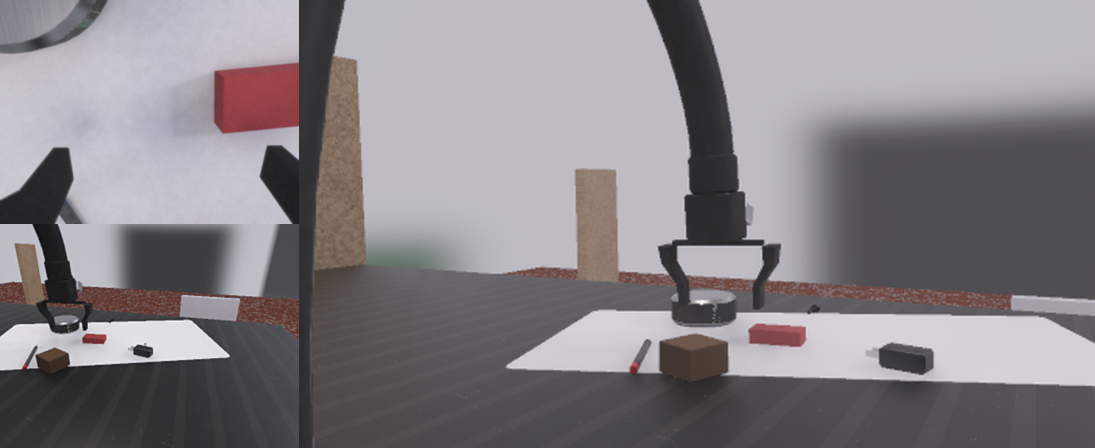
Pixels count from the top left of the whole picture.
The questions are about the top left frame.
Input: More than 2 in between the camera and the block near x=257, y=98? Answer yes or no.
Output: Yes.
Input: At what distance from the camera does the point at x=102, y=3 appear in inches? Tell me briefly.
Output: 4.1 in.
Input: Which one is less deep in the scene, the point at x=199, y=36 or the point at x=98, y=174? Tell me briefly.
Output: It looks like the point at x=199, y=36 is nearer.
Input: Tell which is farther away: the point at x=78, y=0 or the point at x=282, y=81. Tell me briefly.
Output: The point at x=282, y=81, I'd say.
